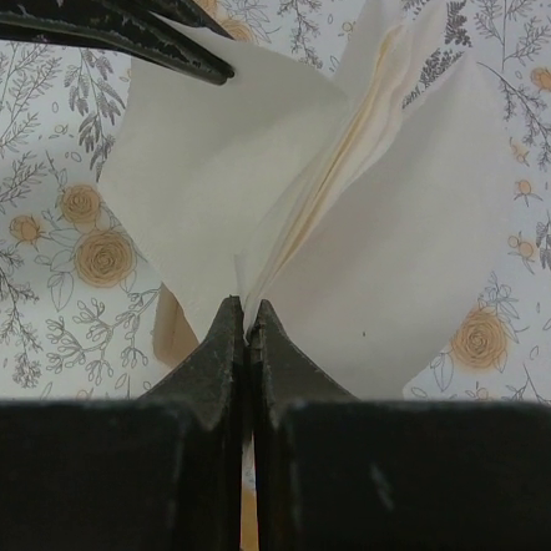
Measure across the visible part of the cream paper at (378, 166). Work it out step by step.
Physical size ≈ 12.1 cm
Edge pixels: (164, 280), (495, 104)
Size in pixels = sqrt((495 - 164)^2 + (280 - 104)^2) = 375 px
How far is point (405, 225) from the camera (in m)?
0.152
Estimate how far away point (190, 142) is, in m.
0.152
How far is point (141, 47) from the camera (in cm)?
10.5
